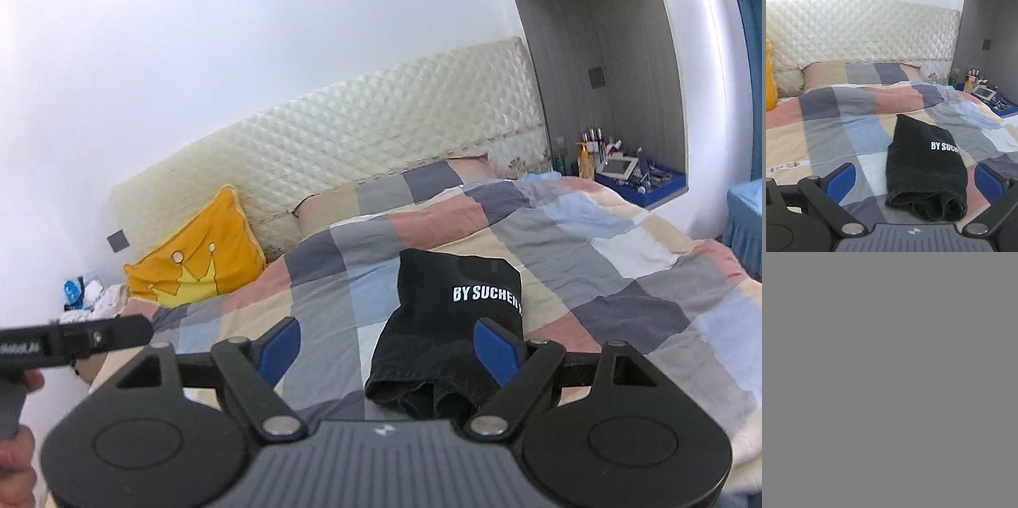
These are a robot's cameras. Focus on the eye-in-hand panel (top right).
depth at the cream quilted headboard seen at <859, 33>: 1154 mm
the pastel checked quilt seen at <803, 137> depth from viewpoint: 791 mm
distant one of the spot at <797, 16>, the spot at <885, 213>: the spot at <797, 16>
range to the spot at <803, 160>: 697 mm
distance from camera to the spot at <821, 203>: 78 mm
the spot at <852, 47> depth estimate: 1175 mm
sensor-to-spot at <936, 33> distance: 1348 mm
